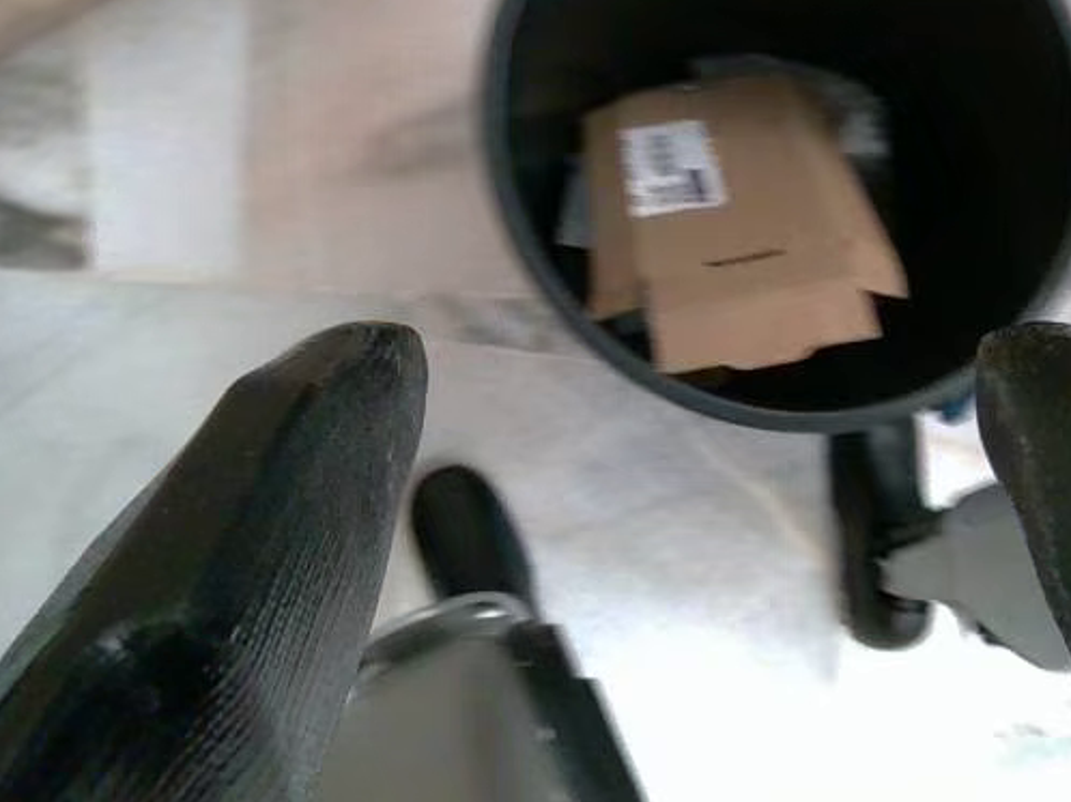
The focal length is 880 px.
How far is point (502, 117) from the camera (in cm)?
37.8
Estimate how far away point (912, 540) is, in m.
0.565
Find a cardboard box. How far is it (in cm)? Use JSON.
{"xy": [734, 224], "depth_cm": 47.1}
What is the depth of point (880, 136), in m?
0.537
